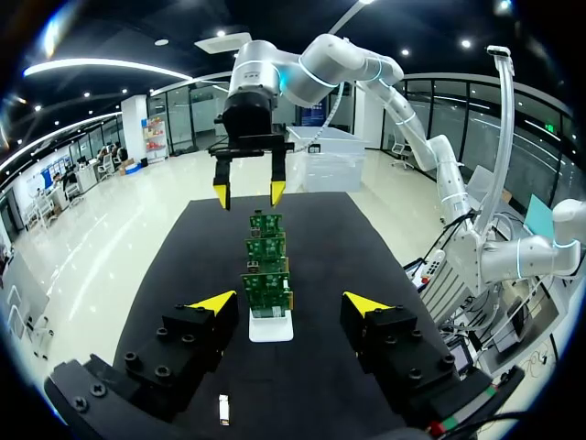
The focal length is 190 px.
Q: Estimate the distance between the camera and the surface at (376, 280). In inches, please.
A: 16.4
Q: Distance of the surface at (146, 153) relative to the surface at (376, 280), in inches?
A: 257.6
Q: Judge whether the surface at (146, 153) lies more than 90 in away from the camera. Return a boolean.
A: true
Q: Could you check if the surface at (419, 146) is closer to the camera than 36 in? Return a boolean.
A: true
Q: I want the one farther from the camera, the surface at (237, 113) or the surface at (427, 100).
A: surface at (427, 100)
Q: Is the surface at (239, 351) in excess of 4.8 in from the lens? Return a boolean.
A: true
